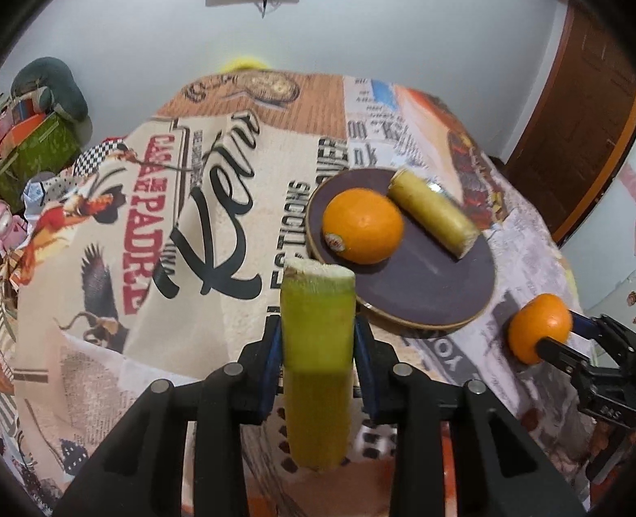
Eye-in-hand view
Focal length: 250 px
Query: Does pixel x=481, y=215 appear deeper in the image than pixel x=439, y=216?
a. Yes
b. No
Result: a
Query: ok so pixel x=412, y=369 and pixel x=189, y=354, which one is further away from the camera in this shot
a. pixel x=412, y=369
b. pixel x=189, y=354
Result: b
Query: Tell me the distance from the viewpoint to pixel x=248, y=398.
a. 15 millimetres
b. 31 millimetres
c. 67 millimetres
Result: c
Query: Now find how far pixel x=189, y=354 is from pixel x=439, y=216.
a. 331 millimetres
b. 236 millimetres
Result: b
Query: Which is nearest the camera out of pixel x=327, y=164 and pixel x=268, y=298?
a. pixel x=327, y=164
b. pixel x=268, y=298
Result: b
